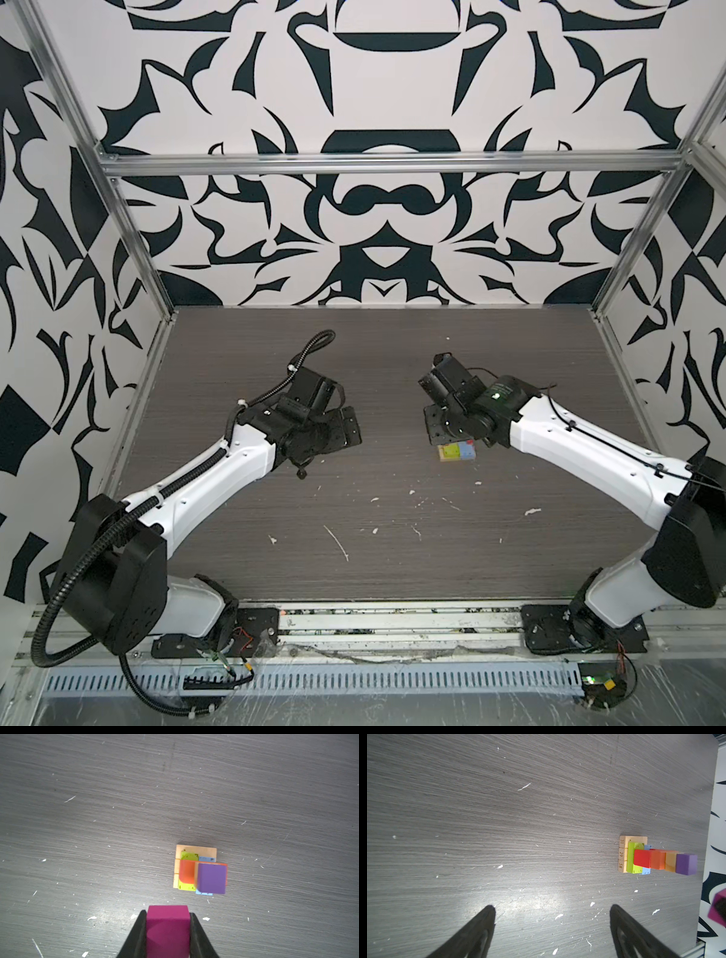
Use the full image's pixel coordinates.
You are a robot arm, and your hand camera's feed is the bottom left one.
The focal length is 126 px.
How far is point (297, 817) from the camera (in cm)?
24.8
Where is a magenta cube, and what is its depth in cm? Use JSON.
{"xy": [167, 929], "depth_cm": 8.1}
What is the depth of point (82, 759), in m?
0.243
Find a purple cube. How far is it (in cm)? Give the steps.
Location: (211, 878)
Opposite edges: (197, 877), (226, 879)
Apparent size = sqrt((226 - 197)^2 + (879 - 877)^2) = 29 px
True size: about 3.1 cm
Distance from the camera = focal length * true size / apparent size = 126 * 3.1 / 29 = 13.5 cm
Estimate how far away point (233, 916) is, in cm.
23.7
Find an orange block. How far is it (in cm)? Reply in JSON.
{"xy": [186, 873], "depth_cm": 16.6}
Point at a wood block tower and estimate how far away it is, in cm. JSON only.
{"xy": [200, 869], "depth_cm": 14.1}
